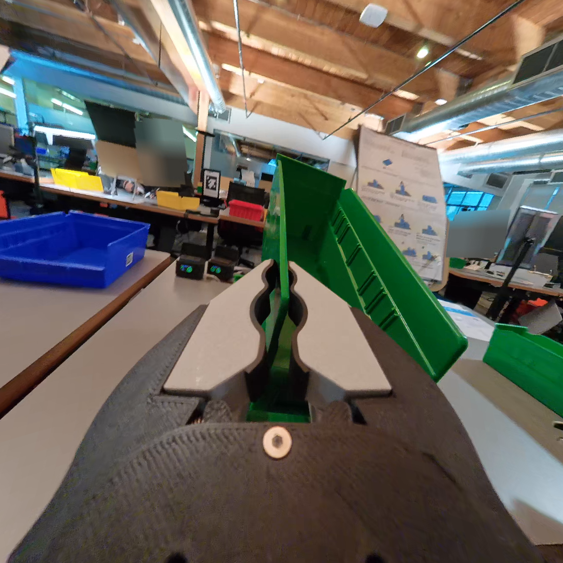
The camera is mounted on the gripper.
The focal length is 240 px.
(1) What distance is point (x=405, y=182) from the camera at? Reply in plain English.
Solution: The distance from the camera to point (x=405, y=182) comes out to 0.690 m.
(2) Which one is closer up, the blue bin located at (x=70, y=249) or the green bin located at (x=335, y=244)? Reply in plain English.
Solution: Comparing the blue bin located at (x=70, y=249) and the green bin located at (x=335, y=244), the smaller distance from the camera belongs to the green bin.
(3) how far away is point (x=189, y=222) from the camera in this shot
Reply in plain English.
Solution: The distance from the camera to point (x=189, y=222) is 1.853 m.
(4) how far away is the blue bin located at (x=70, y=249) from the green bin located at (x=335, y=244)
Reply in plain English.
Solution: Between the green bin located at (x=335, y=244) and the blue bin located at (x=70, y=249), the distance is 0.773 m.
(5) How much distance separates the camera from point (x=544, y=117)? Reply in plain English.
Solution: Point (x=544, y=117) appears at a camera distance of 4.309 m.
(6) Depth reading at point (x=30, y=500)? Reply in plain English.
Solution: The depth of point (x=30, y=500) is 0.195 m.
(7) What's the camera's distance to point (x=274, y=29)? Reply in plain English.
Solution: The camera is separated from point (x=274, y=29) by 3.470 m.
